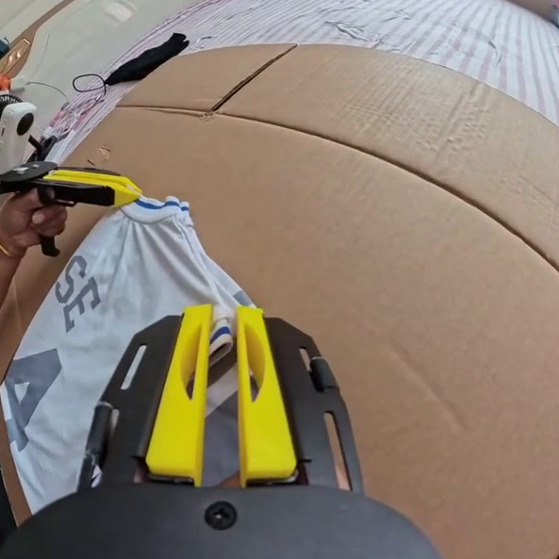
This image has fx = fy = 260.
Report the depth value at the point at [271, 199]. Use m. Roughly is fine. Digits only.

0.33

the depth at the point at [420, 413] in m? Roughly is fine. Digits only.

0.19

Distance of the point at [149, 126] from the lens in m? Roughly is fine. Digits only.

0.54

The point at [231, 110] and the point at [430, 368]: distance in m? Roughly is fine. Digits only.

0.51

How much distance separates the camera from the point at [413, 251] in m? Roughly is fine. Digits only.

0.26

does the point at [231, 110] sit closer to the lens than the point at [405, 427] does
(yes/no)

No.

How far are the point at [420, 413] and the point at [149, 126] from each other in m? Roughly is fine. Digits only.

0.74

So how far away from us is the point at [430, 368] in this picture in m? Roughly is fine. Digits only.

0.21

